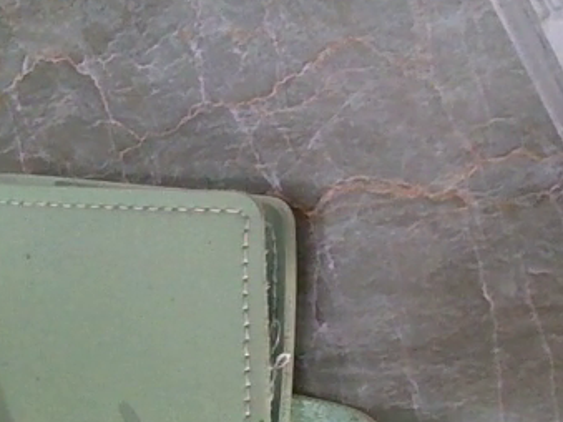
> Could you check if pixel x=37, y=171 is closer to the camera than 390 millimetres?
Yes
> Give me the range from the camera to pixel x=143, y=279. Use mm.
Approximately 130 millimetres
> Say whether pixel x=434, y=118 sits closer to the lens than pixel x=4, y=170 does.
Yes
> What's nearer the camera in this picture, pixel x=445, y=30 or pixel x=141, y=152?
Pixel x=445, y=30
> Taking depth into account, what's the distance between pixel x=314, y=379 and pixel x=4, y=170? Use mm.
Approximately 87 millimetres
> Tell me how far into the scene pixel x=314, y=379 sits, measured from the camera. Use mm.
Approximately 133 millimetres
